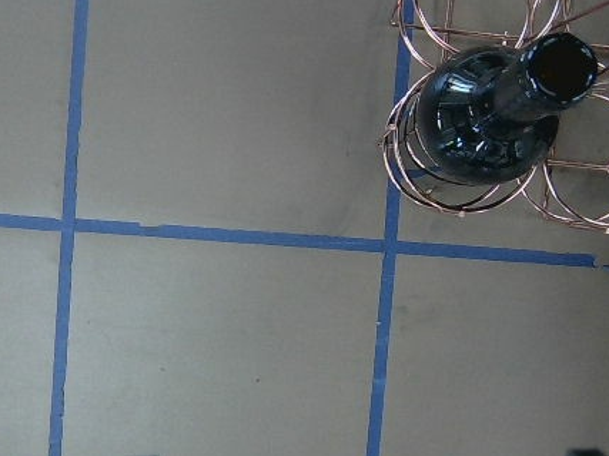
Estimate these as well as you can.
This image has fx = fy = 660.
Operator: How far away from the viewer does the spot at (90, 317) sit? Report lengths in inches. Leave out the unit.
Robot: 20.0
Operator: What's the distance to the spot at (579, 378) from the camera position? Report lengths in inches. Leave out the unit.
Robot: 19.6
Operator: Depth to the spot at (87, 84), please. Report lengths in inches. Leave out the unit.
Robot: 19.6
